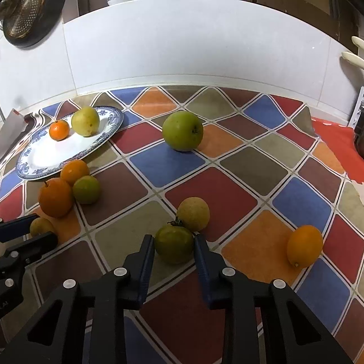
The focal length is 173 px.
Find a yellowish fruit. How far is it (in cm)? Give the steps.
Position in the image: (193, 214)
Edge pixels: (179, 205), (209, 221)
Apparent size = √((209 − 179)² + (221 − 205)²) = 34 px
Actual size ≈ 2.6 cm
Distance from the camera = focal length × actual size / apparent size = 173 × 2.6 / 34 = 13.2 cm
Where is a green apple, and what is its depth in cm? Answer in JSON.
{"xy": [182, 131], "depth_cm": 18.2}
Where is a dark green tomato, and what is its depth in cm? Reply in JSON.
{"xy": [174, 247], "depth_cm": 11.2}
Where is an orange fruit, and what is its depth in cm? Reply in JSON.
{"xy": [305, 245], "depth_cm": 9.9}
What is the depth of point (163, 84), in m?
0.290
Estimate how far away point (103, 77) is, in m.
0.294
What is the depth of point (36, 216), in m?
0.131
